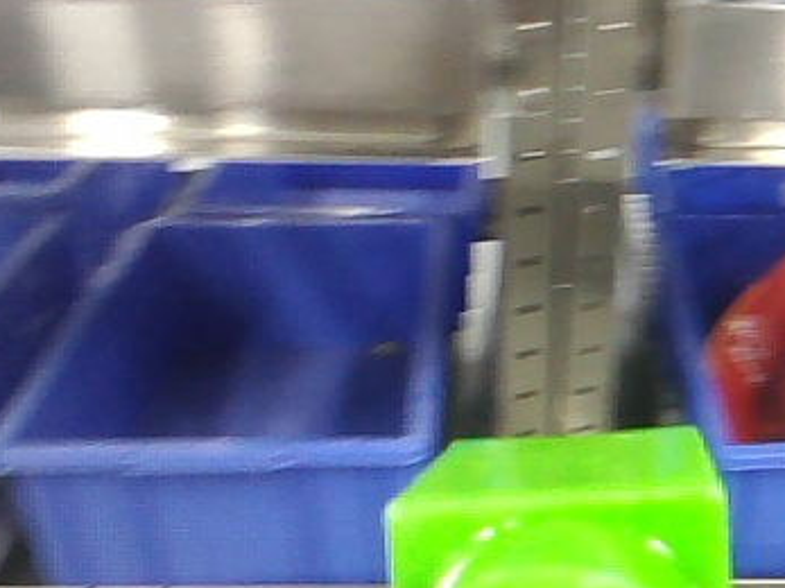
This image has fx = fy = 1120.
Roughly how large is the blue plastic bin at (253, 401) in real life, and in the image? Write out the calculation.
True size ~ 39.1 cm
Edge pixels: (16, 401), (442, 401)
Size in pixels = 442 - 16 = 426 px
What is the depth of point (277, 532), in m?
1.030
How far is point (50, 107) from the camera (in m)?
0.708
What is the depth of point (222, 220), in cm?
132.4
